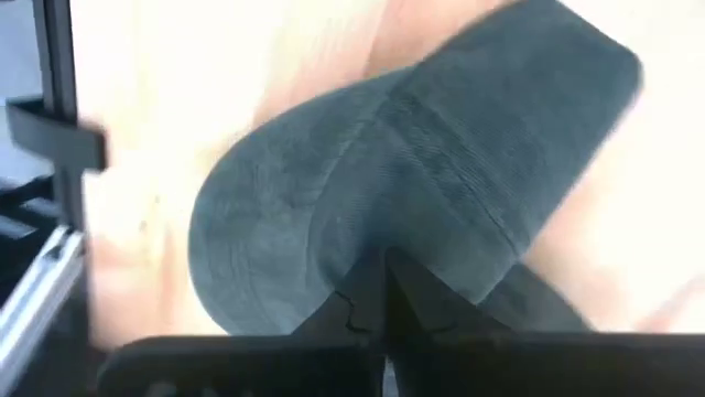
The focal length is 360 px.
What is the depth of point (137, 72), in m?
0.183
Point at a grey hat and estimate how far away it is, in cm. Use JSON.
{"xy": [426, 161], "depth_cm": 13.1}
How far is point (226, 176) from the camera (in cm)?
16.1
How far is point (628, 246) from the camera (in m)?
0.165
